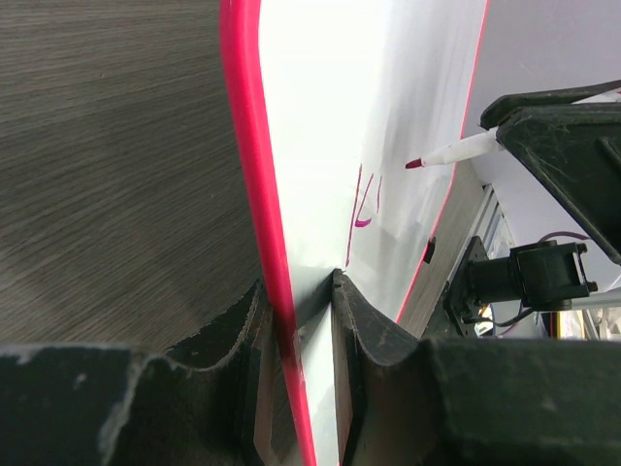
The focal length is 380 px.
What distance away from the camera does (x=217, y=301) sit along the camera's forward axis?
0.249m

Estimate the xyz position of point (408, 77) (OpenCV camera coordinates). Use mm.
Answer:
(49, -80, 191)

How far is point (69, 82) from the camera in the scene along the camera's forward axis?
209 mm

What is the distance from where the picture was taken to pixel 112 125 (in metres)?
0.222

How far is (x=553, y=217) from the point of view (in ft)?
2.532

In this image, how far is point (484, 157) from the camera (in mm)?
781

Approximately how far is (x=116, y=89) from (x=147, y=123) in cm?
2.5

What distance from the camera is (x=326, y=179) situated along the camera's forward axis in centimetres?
13.0

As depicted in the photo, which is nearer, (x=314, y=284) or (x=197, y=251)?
(x=314, y=284)

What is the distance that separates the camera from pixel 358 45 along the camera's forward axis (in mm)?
130

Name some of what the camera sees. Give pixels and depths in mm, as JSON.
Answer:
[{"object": "marker", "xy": [451, 152], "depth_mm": 162}]

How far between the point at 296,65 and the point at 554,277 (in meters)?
0.494

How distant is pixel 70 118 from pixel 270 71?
0.575ft

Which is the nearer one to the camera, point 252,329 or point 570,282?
point 252,329

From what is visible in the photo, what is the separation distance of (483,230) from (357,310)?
653 mm

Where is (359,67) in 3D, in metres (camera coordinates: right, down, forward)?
(0.017, -0.059, 0.134)

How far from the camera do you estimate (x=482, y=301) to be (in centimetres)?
54.9

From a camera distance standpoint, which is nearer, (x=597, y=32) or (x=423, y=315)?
(x=423, y=315)
